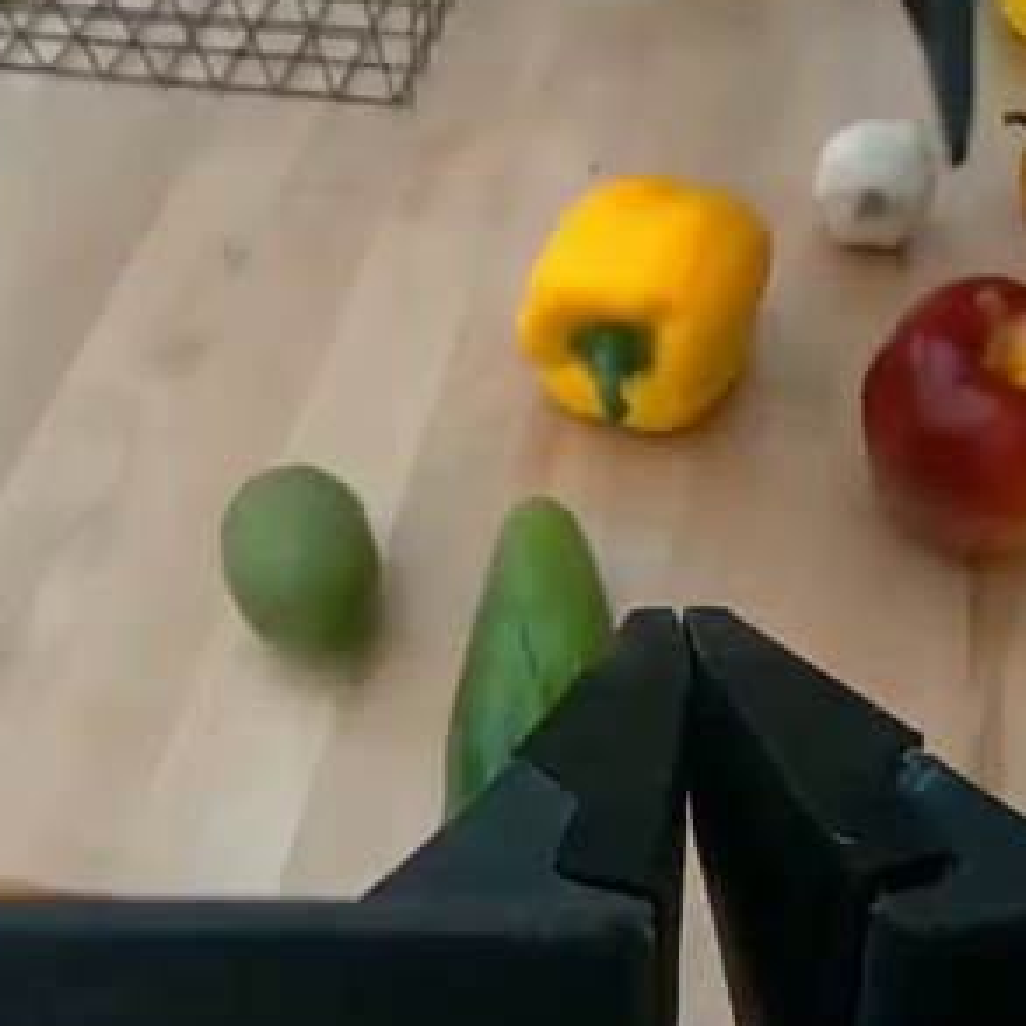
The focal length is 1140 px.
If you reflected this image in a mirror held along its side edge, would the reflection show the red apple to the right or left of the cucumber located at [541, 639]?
Left.
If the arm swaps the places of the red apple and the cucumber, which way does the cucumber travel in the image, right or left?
Right.
